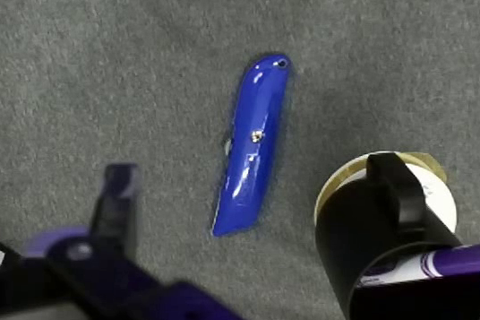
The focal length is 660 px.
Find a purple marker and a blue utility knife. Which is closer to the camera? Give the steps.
Purple marker: at (432, 263), depth ≈ 36.4 cm
Blue utility knife: at (251, 144), depth ≈ 45.8 cm
Depths: 36.4 < 45.8
Closer to the camera: purple marker
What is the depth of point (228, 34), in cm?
44.6
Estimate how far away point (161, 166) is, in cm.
47.3
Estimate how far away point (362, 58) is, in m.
0.46
